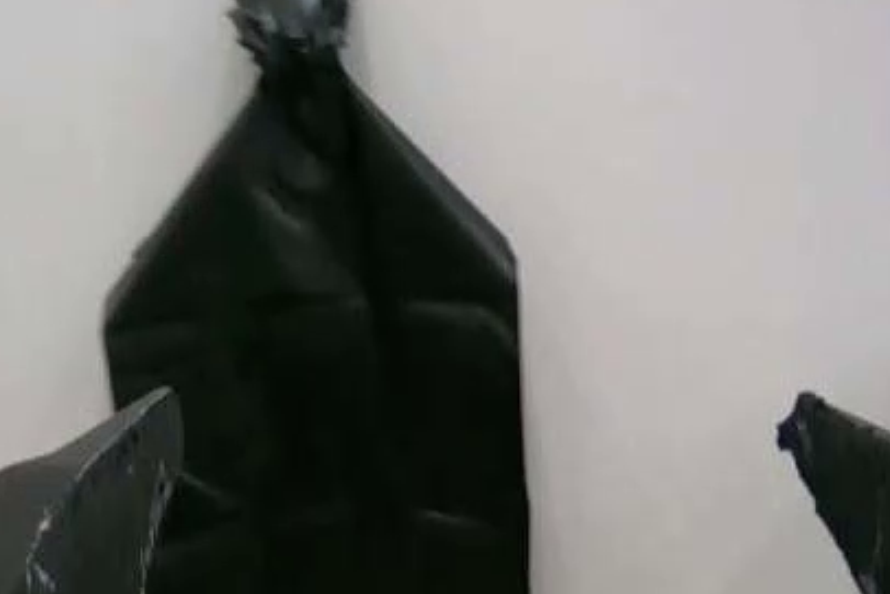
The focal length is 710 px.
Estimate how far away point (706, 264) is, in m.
0.514
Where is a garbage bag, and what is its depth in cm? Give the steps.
Position in the image: (321, 297)
Opposite edges: (105, 333), (516, 312)
Span in the image = √((516 − 105)² + (333 − 312)²) = 412 px
Actual span ≈ 28.5 cm
Depth = focal length × actual span / span in the image = 710 × 28.5 / 412 = 49.1 cm
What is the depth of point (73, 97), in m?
0.518
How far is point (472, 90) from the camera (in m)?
0.502
